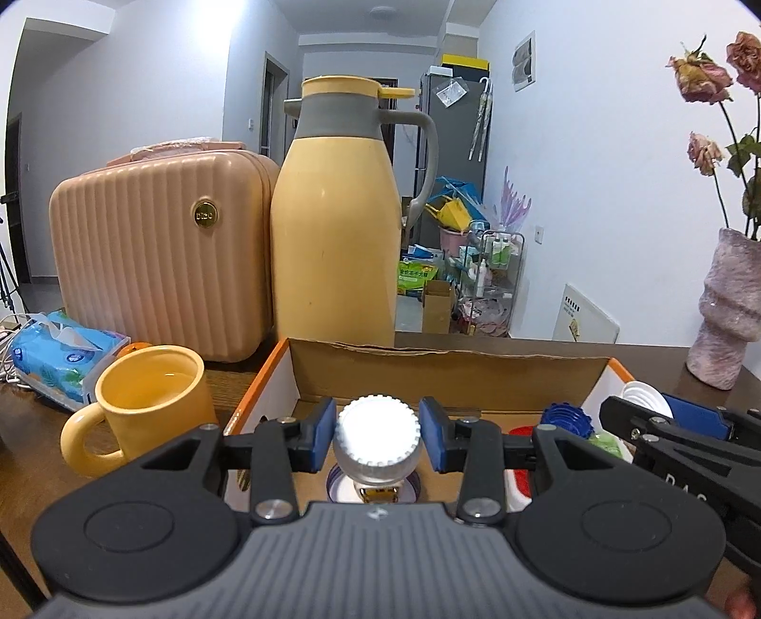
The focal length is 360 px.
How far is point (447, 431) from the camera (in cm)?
10.8
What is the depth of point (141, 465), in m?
0.066
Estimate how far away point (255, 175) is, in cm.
31.8
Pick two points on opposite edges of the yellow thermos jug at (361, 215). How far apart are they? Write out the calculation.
Physical size: about 14.3 cm
Opposite edges: (272, 198), (411, 225)
Apparent size = sqrt((411 - 272)^2 + (225 - 198)^2) = 142 px
